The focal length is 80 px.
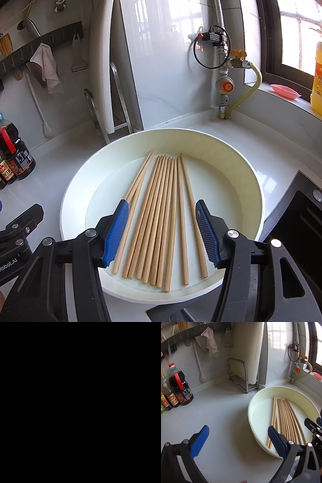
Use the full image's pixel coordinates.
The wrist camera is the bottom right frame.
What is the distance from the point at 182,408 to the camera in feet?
1.156

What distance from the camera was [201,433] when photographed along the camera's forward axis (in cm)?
7.9

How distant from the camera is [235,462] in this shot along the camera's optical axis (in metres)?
0.173

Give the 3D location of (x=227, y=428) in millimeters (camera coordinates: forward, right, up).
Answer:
(262, -50, -95)

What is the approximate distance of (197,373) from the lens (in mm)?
401

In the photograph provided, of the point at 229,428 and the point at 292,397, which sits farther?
the point at 292,397

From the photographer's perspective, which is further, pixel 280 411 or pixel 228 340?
pixel 228 340

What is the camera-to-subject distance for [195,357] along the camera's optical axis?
33.1cm

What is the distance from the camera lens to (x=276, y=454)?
4.64 inches

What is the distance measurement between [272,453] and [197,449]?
14.1cm

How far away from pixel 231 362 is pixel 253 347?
0.215 metres

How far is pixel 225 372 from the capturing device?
501 millimetres

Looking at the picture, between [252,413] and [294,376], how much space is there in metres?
0.419

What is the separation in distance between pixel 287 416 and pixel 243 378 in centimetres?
27.5

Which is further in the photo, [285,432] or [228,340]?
[228,340]

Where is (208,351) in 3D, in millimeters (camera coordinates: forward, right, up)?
(342, -191, 303)

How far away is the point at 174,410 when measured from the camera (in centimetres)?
34.2
